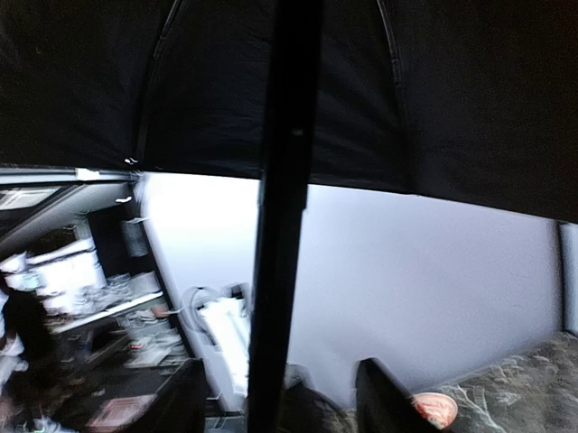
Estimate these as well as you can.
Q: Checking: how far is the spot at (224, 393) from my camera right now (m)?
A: Maybe 0.777 m.
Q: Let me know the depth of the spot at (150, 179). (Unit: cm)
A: About 75.4 cm.
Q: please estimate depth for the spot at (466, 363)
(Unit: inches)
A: About 25.1 in from the camera.
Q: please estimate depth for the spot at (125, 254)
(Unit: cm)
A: 83.3 cm.
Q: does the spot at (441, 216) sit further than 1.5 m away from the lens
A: no
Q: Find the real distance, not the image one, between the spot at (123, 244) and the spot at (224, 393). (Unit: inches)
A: Just about 20.7 in.
